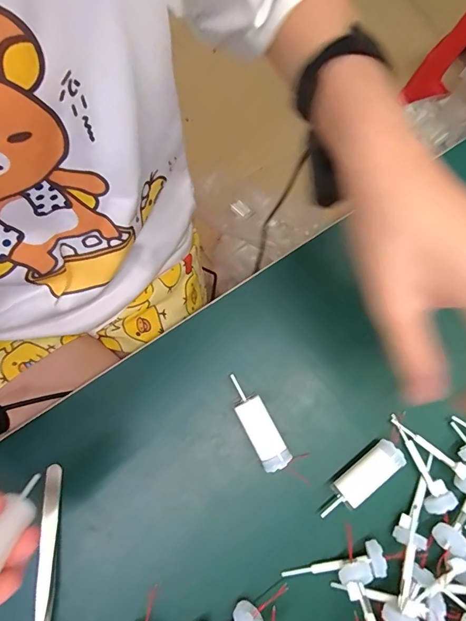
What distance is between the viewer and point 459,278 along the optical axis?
0.175 metres

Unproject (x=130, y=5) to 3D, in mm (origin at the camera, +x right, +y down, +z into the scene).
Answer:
(-61, -181, 234)

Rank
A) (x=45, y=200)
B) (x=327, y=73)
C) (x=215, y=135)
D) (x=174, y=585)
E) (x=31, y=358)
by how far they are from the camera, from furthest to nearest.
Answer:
(x=215, y=135)
(x=31, y=358)
(x=45, y=200)
(x=174, y=585)
(x=327, y=73)

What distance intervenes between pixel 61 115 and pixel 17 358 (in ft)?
0.925

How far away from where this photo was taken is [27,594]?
26.8cm

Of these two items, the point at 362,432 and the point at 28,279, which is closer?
the point at 362,432

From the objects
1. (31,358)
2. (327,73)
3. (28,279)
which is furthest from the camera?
(31,358)

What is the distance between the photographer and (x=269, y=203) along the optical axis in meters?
0.906

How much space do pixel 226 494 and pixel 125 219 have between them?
24.8cm

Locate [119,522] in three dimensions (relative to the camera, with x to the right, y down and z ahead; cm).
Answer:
(-7.8, 14.6, 27.0)

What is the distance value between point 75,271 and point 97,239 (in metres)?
0.040

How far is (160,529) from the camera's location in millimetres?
269

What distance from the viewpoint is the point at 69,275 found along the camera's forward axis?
384 millimetres

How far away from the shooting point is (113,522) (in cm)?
27.0

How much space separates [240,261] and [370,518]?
2.417 ft

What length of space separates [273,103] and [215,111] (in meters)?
0.132

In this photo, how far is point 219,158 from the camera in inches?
34.85

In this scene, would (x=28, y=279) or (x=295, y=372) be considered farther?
(x=28, y=279)

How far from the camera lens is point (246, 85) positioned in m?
0.789

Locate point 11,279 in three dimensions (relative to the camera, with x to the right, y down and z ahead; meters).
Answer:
(-0.198, -0.028, 0.353)

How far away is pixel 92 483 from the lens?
10.66 inches

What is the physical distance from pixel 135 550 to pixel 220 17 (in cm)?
37.2
